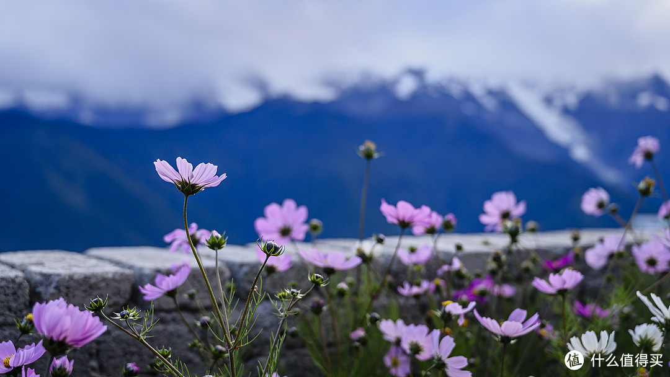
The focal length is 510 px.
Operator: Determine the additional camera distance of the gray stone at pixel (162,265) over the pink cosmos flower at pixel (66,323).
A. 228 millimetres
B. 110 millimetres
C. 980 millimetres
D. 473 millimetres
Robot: D
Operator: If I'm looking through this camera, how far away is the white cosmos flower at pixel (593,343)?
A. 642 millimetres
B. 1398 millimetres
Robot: A
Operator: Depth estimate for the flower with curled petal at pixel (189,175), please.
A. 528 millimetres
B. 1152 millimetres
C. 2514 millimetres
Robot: A
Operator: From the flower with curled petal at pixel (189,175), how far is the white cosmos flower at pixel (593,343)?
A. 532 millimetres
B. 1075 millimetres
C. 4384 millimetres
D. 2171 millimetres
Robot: A
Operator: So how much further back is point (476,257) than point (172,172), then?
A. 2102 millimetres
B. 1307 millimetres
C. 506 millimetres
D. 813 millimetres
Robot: D
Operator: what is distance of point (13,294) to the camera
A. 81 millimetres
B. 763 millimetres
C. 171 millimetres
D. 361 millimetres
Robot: B
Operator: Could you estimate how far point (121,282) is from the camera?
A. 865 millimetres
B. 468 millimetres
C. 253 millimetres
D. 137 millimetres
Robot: A
